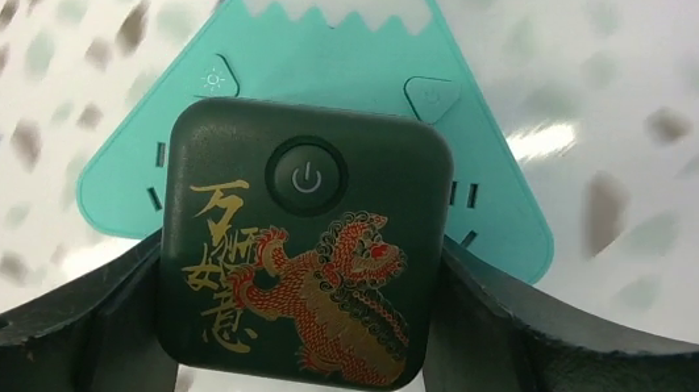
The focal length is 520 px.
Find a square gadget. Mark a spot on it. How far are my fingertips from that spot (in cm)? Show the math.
Where the fingertips would meet: at (299, 232), depth: about 14.9 cm
Square gadget: at (306, 242), depth: about 10.0 cm
Ahead = object depth - fingertip depth = 10.0 - 14.9 = -4.9 cm
Right of the fingertips: about 0.2 cm
Down from the fingertips: about -0.4 cm
Distance = sqrt(ahead^2 + right^2 + down^2) = sqrt((-4.9)^2 + 0.2^2 + (-0.4)^2) = 4.9 cm
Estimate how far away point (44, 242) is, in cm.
23.5
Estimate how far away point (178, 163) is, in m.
0.10
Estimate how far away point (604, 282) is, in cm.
17.7
